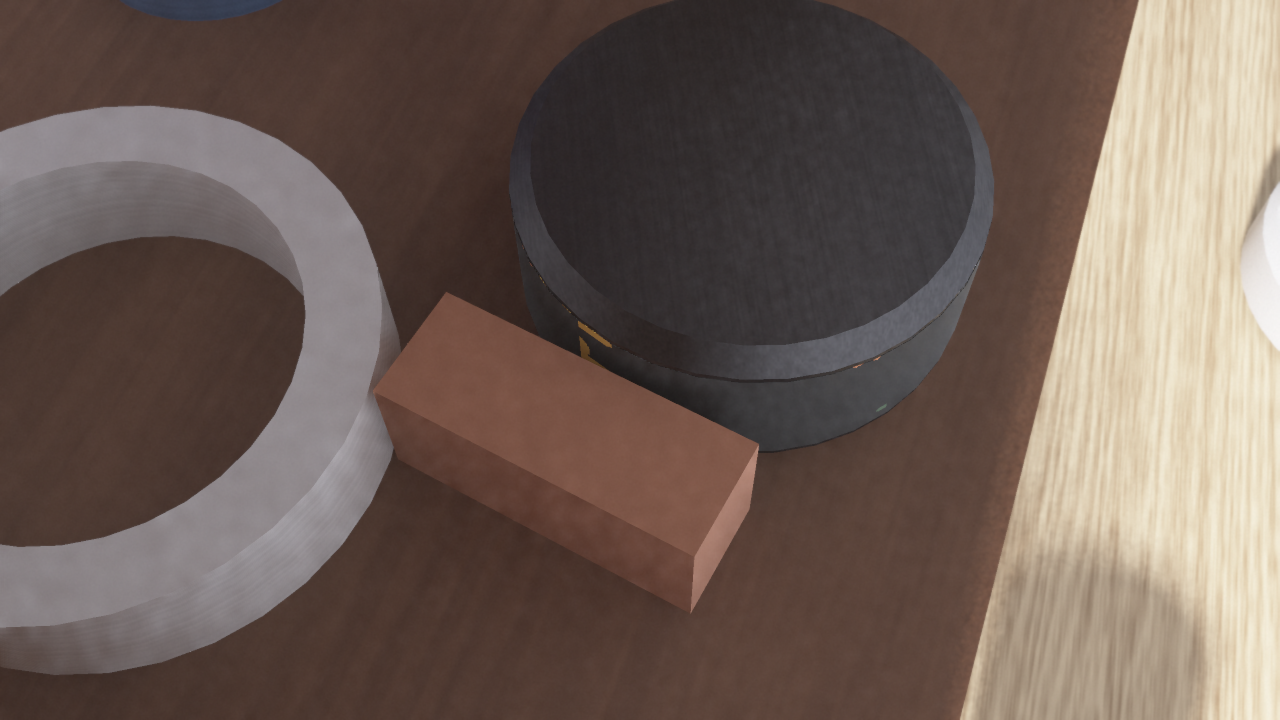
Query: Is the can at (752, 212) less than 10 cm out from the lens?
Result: Nope.
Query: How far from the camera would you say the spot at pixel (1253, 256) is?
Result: The spot at pixel (1253, 256) appears at a camera distance of 61 cm.
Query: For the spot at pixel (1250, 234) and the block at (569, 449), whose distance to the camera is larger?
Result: From the camera's viewpoint, the farther of the spot at pixel (1250, 234) and the block at (569, 449) is the spot at pixel (1250, 234).
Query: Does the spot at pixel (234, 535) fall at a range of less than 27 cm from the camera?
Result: Yep.
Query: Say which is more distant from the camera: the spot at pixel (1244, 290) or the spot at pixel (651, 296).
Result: Depth comparison of the spot at pixel (1244, 290) and the spot at pixel (651, 296): the farther is the spot at pixel (1244, 290).
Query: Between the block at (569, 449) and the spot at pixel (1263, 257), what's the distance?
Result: Measured in 3D, the distance from the block at (569, 449) to the spot at pixel (1263, 257) is 48 cm.
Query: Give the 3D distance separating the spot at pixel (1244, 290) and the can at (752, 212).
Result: Measured point to point, the spot at pixel (1244, 290) and the can at (752, 212) are 46 cm apart.
